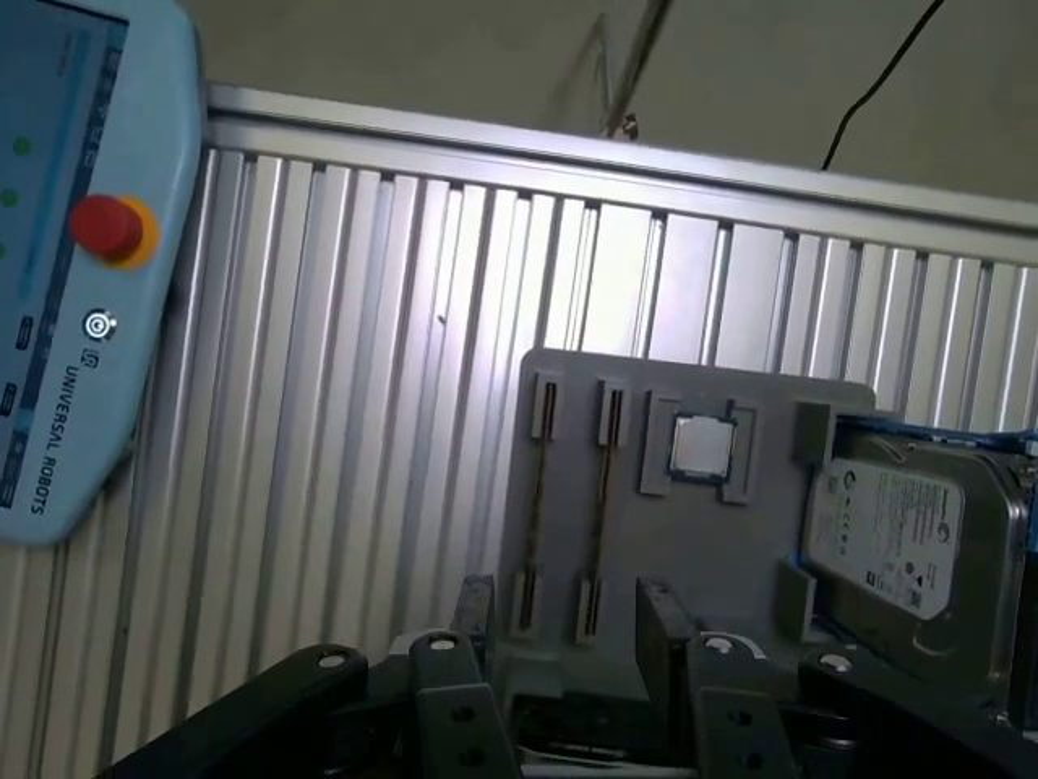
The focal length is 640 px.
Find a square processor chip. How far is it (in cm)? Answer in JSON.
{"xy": [701, 440], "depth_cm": 35.3}
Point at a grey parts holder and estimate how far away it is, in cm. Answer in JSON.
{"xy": [649, 534], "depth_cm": 36.5}
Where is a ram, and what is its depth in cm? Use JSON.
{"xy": [600, 503], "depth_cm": 36.2}
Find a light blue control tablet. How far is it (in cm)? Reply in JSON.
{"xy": [73, 244], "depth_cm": 32.8}
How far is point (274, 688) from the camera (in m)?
0.095
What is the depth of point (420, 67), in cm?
108.3
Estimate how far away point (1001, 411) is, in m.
0.375
